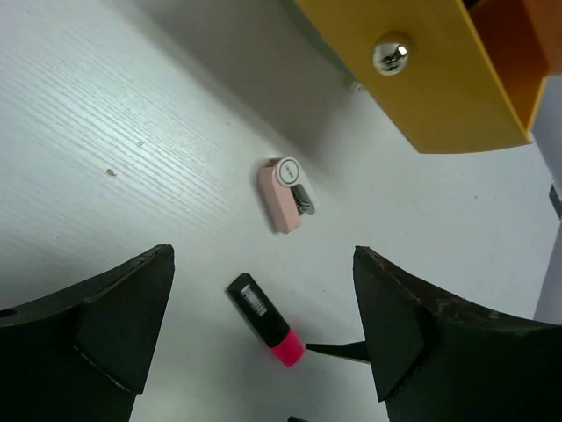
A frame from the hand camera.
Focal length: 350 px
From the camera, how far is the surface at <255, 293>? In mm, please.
304 mm
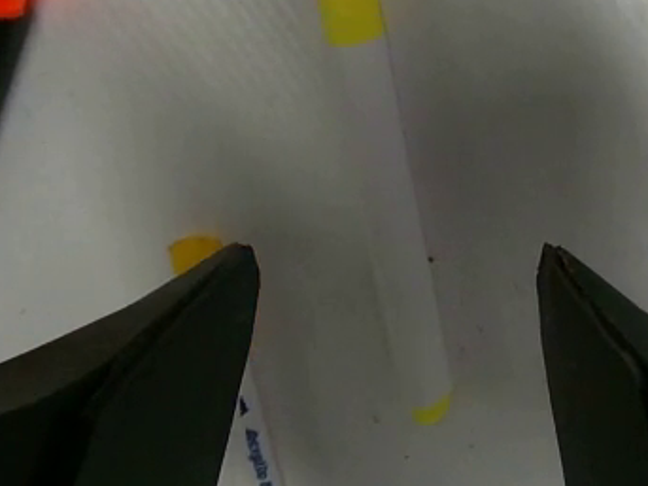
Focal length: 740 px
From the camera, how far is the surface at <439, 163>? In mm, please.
161 mm
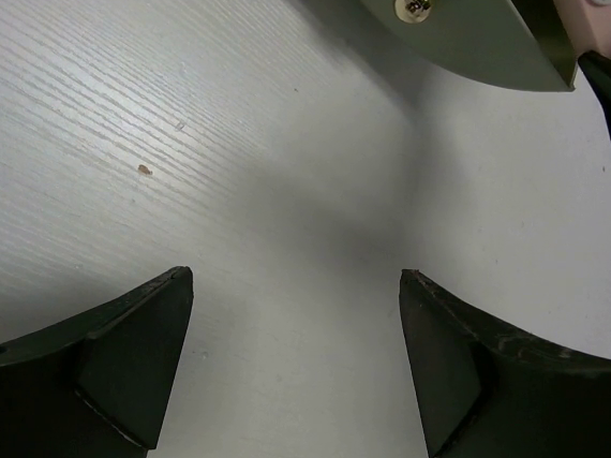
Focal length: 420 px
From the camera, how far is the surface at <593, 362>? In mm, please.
68 mm
